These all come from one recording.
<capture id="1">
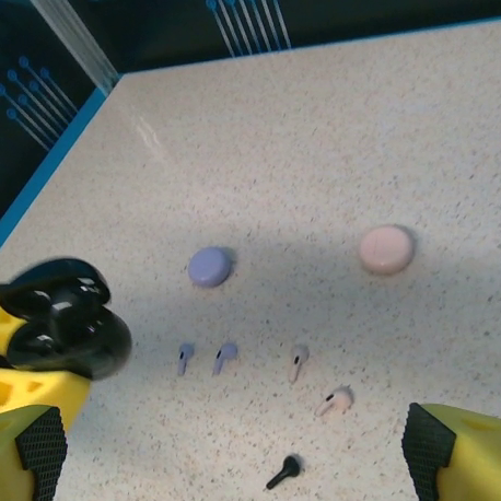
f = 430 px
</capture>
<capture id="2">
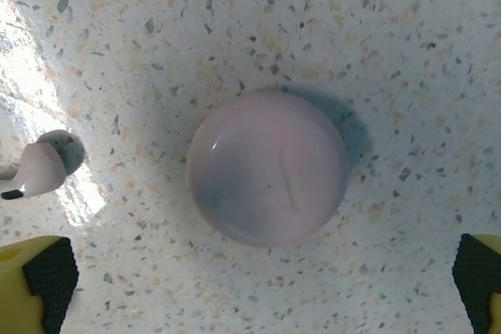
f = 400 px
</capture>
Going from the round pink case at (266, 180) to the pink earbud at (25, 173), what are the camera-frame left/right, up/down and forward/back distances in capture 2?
Left 7.3cm, up 0.2cm and back 0.1cm.
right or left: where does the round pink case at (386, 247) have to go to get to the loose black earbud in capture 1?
Left.
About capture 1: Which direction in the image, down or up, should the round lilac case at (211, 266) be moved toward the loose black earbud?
Down.
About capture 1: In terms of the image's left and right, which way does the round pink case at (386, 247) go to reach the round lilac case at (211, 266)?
Left.
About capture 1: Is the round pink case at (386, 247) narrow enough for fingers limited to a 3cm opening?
No.
